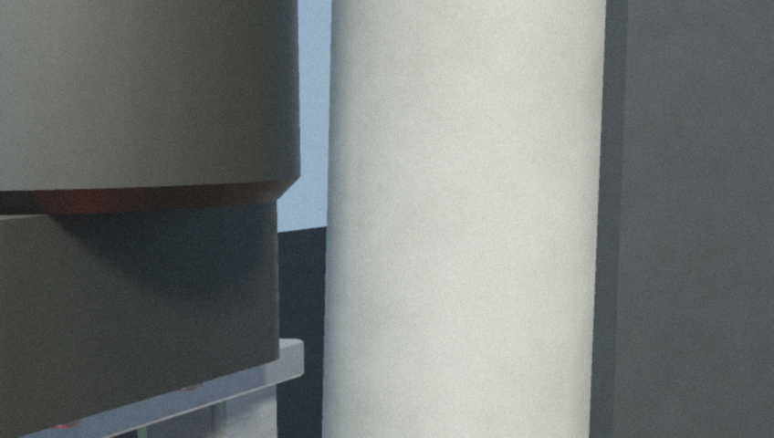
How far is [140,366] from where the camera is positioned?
0.858ft

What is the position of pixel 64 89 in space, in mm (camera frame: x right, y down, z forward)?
(-37, -15, 236)

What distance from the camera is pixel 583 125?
1.845 ft

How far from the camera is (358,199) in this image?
56.2 centimetres

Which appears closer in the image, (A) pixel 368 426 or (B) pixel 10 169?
(B) pixel 10 169

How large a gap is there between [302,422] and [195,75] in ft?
12.58

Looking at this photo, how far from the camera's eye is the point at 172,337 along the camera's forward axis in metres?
0.27

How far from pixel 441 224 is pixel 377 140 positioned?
2.9cm

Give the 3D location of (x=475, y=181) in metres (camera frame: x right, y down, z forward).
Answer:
(0.024, -0.010, 0.547)

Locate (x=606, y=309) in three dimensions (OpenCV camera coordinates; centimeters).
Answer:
(23.0, 9.5, 214.2)

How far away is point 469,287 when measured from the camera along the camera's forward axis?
551 millimetres

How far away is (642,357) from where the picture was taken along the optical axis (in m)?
2.16

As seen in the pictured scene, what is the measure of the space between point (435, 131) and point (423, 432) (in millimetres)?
82

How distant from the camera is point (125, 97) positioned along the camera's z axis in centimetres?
23.9

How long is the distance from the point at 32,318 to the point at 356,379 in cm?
33.4

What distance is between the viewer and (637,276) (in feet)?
7.01

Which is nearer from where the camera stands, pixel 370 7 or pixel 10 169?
pixel 10 169

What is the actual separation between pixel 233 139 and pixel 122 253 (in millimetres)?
21

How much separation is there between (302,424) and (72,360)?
12.502 ft

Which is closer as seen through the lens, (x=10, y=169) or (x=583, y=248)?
(x=10, y=169)

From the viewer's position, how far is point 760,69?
2196 millimetres
